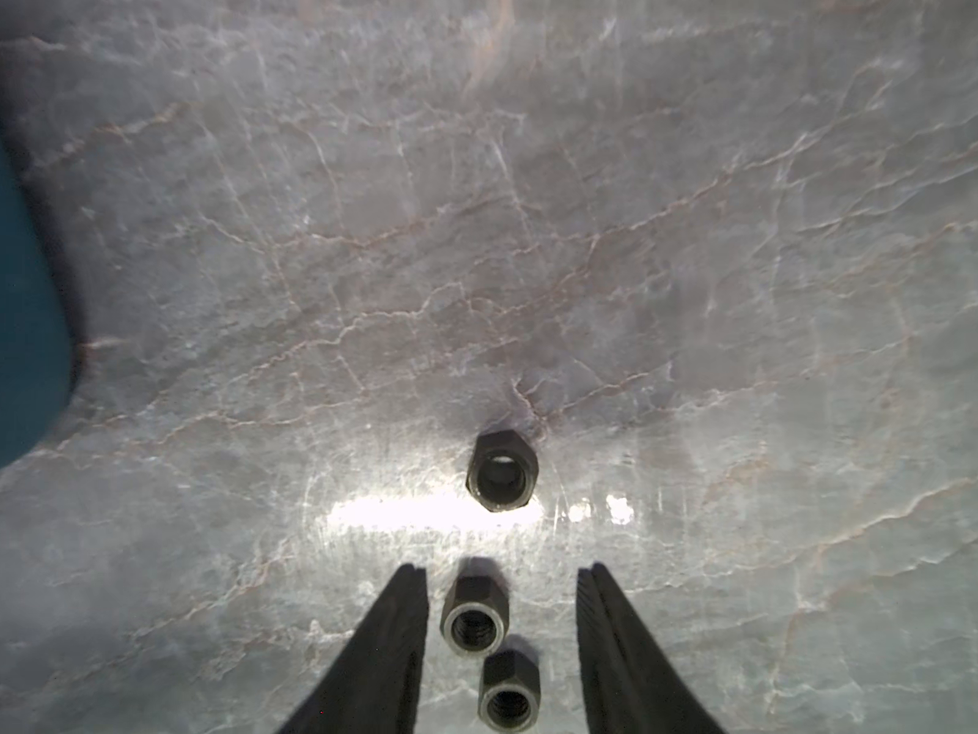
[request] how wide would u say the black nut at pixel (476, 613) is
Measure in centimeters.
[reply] 2 centimeters
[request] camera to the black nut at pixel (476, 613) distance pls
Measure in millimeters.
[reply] 142 millimeters
